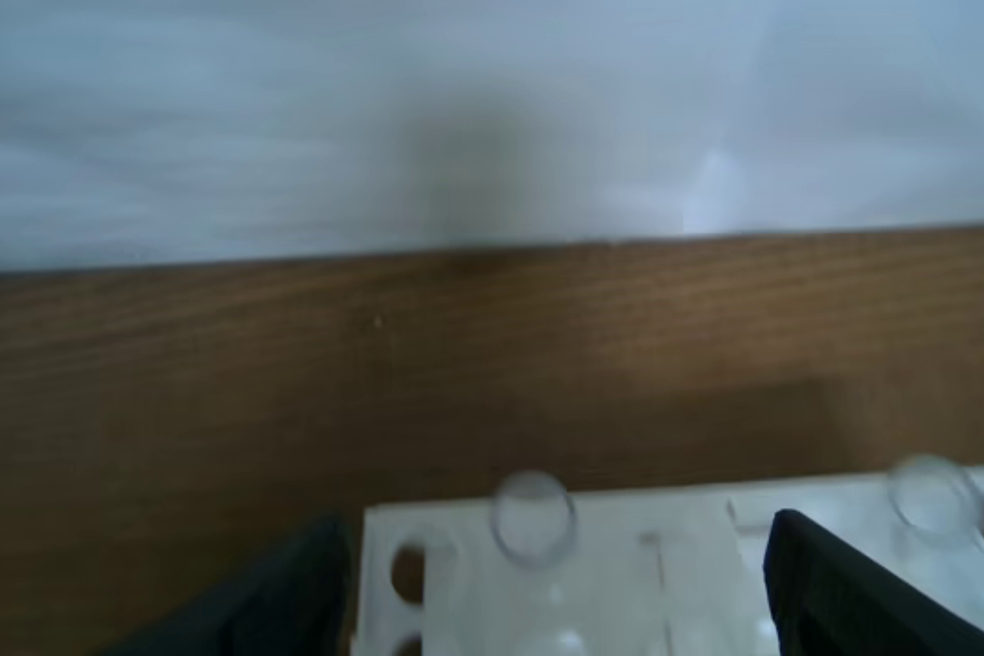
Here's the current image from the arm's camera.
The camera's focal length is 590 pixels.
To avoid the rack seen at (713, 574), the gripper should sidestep left.
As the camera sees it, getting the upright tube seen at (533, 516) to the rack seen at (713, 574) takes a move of 45 millimeters to the right, 13 millimeters down and 5 millimeters back.
